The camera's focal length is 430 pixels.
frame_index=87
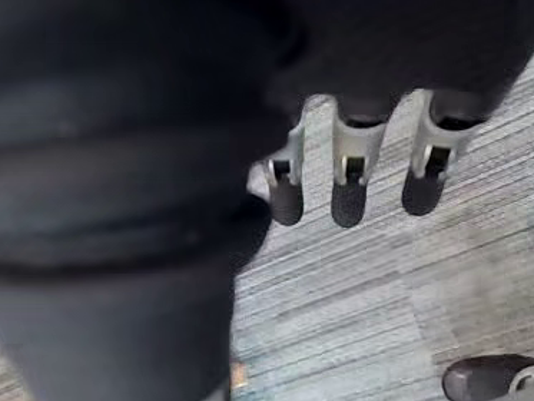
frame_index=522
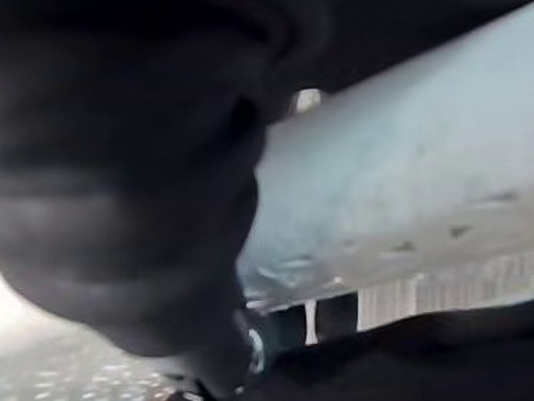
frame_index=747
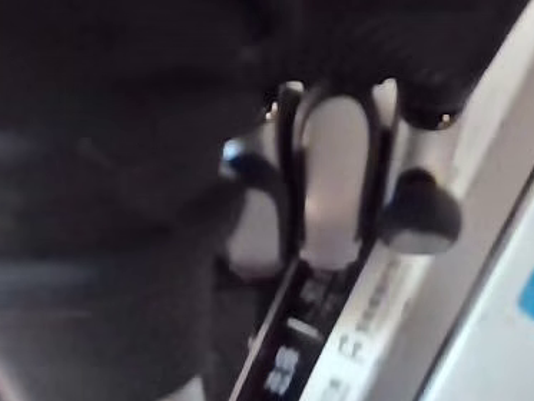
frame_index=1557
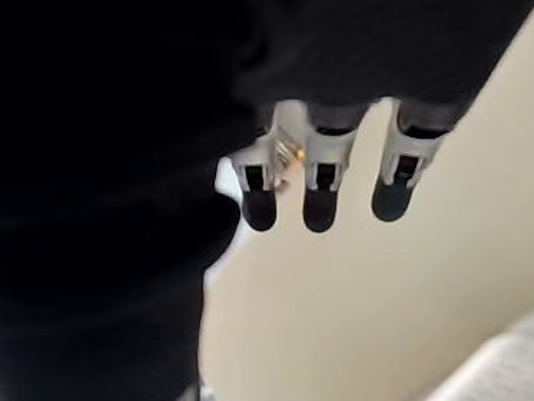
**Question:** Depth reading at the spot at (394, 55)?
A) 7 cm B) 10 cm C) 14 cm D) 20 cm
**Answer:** A) 7 cm

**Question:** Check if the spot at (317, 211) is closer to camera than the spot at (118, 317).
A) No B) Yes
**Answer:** A) No

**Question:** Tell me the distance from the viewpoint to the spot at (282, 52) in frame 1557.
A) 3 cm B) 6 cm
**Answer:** B) 6 cm

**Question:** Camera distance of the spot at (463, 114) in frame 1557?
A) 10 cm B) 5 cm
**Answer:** A) 10 cm

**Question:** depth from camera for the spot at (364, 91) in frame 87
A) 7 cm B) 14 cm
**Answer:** A) 7 cm

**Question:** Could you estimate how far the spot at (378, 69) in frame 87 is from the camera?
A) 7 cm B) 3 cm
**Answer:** A) 7 cm

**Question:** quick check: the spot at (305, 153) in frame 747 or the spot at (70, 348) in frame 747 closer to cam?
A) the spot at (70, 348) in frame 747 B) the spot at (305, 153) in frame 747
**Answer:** A) the spot at (70, 348) in frame 747

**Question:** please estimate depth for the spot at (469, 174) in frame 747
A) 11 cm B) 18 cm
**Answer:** A) 11 cm

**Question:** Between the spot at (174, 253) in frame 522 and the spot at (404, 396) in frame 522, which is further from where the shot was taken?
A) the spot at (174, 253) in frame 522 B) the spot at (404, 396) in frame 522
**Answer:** B) the spot at (404, 396) in frame 522

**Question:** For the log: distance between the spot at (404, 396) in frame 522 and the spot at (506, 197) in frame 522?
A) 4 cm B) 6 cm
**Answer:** B) 6 cm

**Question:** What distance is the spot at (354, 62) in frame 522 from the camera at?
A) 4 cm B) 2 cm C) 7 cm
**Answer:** C) 7 cm

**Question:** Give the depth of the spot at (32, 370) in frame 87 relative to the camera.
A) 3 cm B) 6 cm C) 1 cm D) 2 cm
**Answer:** B) 6 cm

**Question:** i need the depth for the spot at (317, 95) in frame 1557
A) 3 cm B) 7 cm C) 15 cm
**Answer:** B) 7 cm

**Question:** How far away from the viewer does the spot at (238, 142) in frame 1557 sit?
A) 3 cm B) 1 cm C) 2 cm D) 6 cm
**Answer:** D) 6 cm

